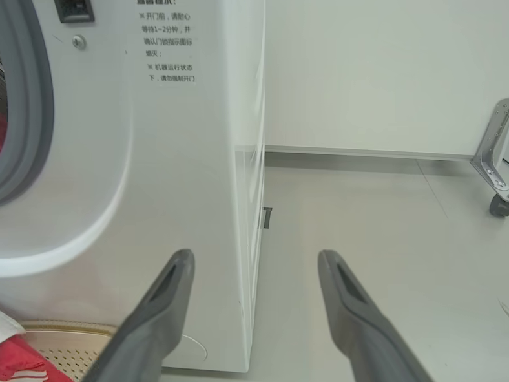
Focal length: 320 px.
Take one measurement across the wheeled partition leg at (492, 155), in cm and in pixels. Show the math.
Physical span: about 23.5 cm
Opposite edges: (490, 117), (497, 215)
Span in the image = sqrt((497 - 490)^2 + (215 - 117)^2) = 98 px
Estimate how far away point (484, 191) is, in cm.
80.0
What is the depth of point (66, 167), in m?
0.25
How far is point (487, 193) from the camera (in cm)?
79.2
